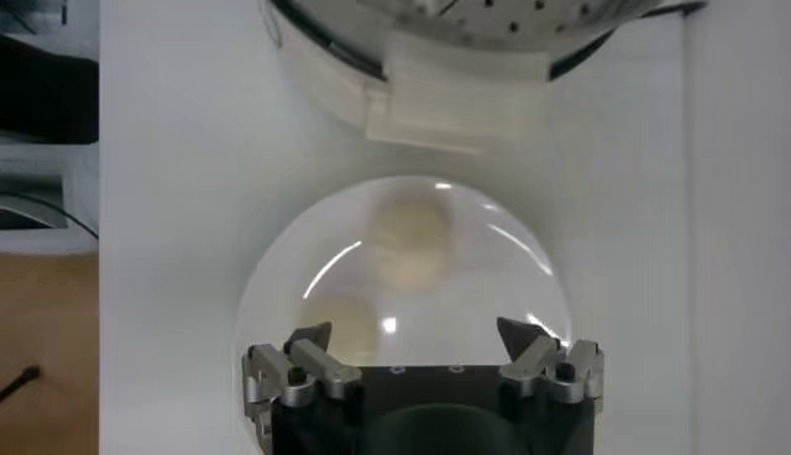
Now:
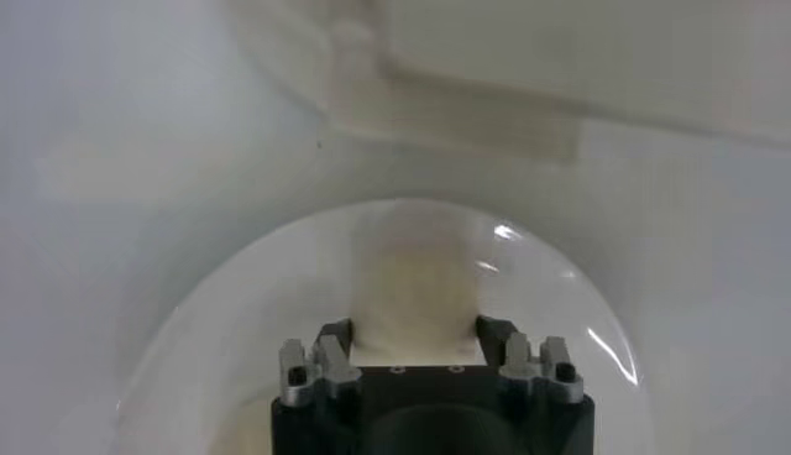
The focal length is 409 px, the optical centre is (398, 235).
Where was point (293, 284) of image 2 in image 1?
[336, 233]
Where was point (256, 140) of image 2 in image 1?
[308, 145]
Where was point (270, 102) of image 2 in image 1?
[315, 120]
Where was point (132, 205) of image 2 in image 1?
[235, 188]
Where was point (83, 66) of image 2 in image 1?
[202, 103]
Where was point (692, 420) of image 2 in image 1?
[603, 322]
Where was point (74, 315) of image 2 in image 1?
[204, 256]
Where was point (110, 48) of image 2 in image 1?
[217, 92]
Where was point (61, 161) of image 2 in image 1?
[192, 162]
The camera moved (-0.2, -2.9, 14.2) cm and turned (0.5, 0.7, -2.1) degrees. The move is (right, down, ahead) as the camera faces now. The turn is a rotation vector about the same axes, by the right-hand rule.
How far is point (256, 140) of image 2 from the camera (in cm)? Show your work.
Same point in image 1: (308, 145)
Lens distortion: small
With the camera's turn undone = (308, 145) rotated by (-0.5, -0.7, 2.1) degrees = (306, 145)
Shift in x = 306 - 256 = 50 px
Pixels from centre = 306 - 398 = -92 px
Depth = (focal length × move right - pixels from centre × move ahead) / shift = (409 × (-0.2) - (-92) × 14.2) / 50 = (-81.8 - (-1306.4)) / 50 = 1224.6 / 50 = 24.5 cm
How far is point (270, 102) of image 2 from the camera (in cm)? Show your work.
Same point in image 1: (315, 120)
Lens distortion: small
With the camera's turn undone = (315, 120) rotated by (-0.5, -0.7, 2.1) degrees = (314, 121)
Shift in x = 314 - 270 = 44 px
Pixels from centre = 314 - 398 = -84 px
Depth = (focal length × move right - pixels from centre × move ahead) / shift = (409 × (-0.2) - (-84) × 14.2) / 44 = (-81.8 - (-1192.8)) / 44 = 1111 / 44 = 25.2 cm
